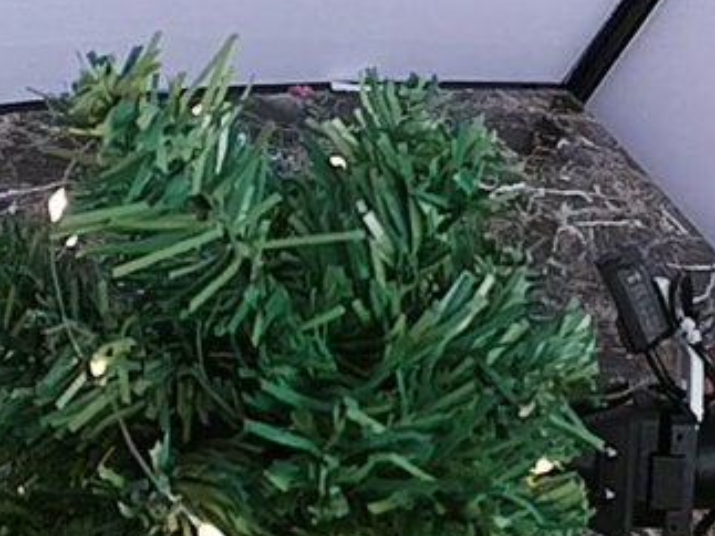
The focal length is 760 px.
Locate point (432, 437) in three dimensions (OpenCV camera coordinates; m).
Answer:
(0.015, 0.033, 0.146)

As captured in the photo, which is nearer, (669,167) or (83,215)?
(83,215)

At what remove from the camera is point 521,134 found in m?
0.774

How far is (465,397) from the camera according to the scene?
0.154m

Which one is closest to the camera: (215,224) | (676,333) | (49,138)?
(215,224)

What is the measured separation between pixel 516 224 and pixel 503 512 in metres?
0.515

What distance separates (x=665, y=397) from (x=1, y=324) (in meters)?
0.306

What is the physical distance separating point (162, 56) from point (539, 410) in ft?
1.710

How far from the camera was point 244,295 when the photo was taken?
0.141m

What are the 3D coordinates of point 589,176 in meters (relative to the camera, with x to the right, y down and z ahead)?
(0.245, -0.099, 0.777)

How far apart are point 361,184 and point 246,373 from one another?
0.179 feet

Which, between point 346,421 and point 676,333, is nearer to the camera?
point 346,421

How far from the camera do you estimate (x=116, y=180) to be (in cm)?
12.3

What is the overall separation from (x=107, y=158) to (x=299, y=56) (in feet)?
1.935

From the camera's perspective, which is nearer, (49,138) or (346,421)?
(346,421)

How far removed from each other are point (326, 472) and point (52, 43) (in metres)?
0.497

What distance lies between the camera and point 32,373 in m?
0.154

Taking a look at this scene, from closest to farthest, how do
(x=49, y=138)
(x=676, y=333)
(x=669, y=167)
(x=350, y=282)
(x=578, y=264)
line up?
(x=350, y=282), (x=676, y=333), (x=49, y=138), (x=578, y=264), (x=669, y=167)

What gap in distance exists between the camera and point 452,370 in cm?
15.9

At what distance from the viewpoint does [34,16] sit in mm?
502

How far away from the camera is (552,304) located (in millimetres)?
600

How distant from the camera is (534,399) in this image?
165mm

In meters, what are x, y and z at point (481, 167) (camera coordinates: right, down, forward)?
(0.029, -0.024, 0.179)
